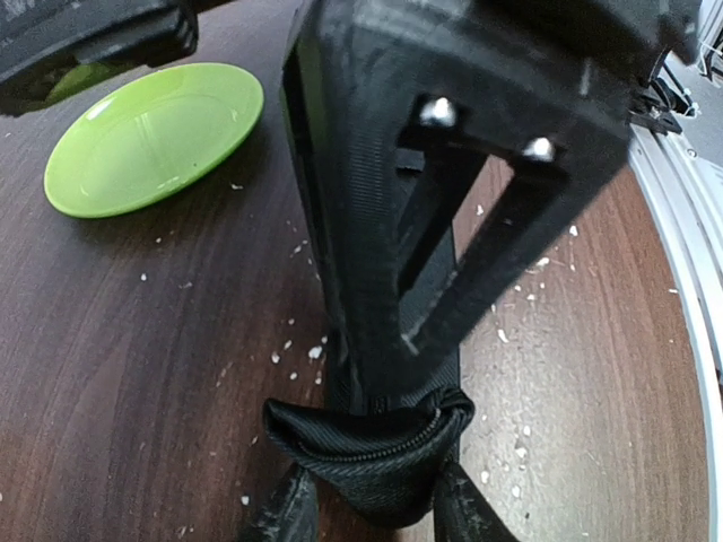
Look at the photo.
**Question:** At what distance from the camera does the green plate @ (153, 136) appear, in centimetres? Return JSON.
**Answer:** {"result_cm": 21.0}

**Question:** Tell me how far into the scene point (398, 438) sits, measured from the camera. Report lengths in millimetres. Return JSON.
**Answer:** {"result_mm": 83}

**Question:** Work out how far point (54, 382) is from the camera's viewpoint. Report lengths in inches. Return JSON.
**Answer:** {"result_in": 5.0}

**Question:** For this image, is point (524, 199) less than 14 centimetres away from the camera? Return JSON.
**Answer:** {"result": true}

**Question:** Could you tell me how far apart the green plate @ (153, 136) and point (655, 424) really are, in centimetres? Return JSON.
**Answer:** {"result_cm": 32.2}

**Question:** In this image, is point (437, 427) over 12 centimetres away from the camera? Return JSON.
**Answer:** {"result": false}

